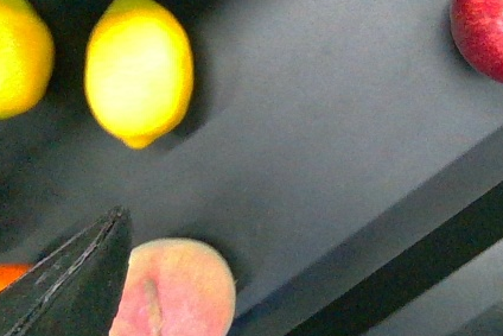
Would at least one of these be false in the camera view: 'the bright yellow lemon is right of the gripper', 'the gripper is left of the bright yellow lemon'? Yes.
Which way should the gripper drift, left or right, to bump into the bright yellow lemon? Left.
